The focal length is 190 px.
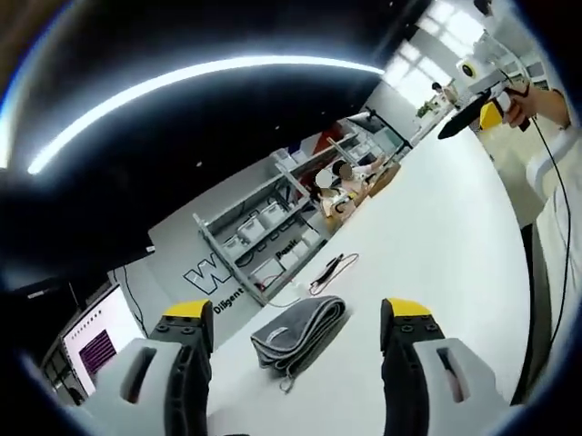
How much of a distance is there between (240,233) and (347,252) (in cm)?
189.5

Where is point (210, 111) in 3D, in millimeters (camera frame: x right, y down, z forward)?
(-1081, -1368, 2022)

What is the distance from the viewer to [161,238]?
7.903ft

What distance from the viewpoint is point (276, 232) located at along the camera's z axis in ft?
10.380

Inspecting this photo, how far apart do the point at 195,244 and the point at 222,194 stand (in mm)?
981

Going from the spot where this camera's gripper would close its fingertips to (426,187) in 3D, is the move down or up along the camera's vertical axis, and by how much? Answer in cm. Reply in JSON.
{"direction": "up", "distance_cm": 15.2}

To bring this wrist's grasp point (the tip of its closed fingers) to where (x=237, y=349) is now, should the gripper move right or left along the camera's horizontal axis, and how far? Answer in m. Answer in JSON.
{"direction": "left", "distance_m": 0.228}

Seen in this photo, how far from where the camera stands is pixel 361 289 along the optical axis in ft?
1.230

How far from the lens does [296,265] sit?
8.417 ft

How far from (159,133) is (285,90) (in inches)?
80.31

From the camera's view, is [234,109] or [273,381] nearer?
[273,381]

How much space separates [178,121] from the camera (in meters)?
1.765

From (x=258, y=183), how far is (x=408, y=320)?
3559mm

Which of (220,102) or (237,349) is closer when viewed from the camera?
(237,349)

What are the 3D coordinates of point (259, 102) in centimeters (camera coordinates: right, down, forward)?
(-53.5, -175.6, 250.8)

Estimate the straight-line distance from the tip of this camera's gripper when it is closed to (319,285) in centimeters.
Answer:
53.8

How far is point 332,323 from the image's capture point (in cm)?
31.1

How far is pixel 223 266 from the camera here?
8.715ft

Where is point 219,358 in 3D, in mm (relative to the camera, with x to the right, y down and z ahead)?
(-344, 641, 657)

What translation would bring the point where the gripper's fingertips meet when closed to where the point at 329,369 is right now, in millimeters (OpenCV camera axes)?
(52, 167, 86)

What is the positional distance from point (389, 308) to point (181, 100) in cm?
241.2

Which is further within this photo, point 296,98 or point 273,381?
point 296,98

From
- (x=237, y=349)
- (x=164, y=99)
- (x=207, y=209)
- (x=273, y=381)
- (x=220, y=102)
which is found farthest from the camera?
(x=207, y=209)

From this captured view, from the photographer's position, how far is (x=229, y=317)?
2354mm

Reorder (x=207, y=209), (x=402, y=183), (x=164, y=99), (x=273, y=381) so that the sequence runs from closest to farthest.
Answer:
(x=273, y=381)
(x=402, y=183)
(x=164, y=99)
(x=207, y=209)

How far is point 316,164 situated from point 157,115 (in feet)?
9.612

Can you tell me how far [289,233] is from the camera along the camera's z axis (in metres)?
3.222
